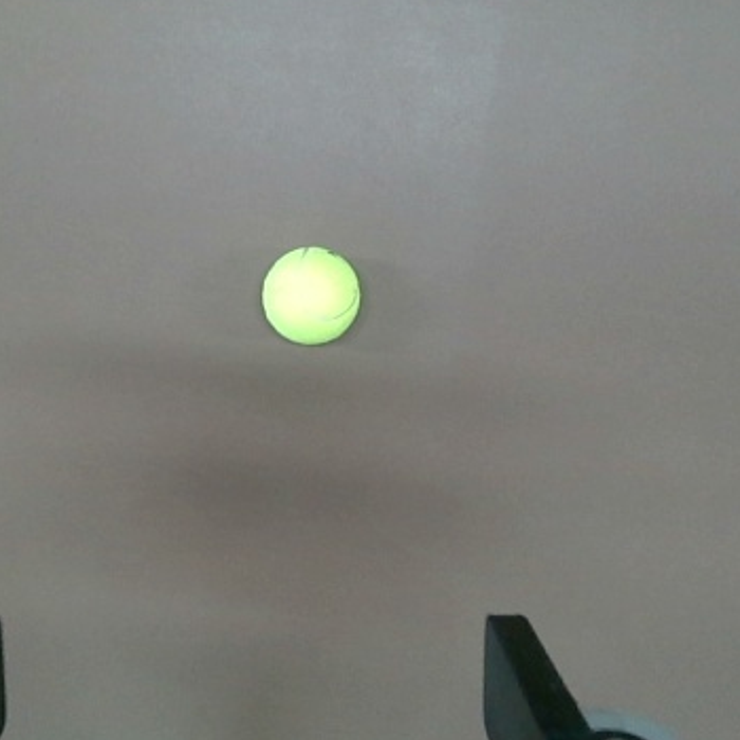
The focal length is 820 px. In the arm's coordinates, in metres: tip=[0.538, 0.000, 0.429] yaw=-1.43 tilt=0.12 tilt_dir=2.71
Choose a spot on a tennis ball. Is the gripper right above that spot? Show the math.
Tennis ball: at (313, 299)
Where the gripper would land: (321, 302)
Gap right in the picture ≈ -0.005 m
Gap up in the picture ≈ 0.002 m
Picture right, in the arm's axes = (cos(yaw), sin(yaw)) = (cos(-1.43), sin(-1.43)) = (0.140, -0.990)
Picture up, in the arm's axes = (-sin(yaw), cos(yaw)) = (0.990, 0.140)
Move = gap right × picture right + gap up × picture up = -0.005 × (0.140, -0.990) + 0.002 × (0.990, 0.140) = (0.001, 0.005) m
Target = tip + move = (0.538, 0.000) + (0.001, 0.005) = (0.539, 0.005) m
Distance to move = √(0.001² + 0.005²) = 0.005 m
Lined up (within 0.02 m)? 0.005 < 0.02, so yes
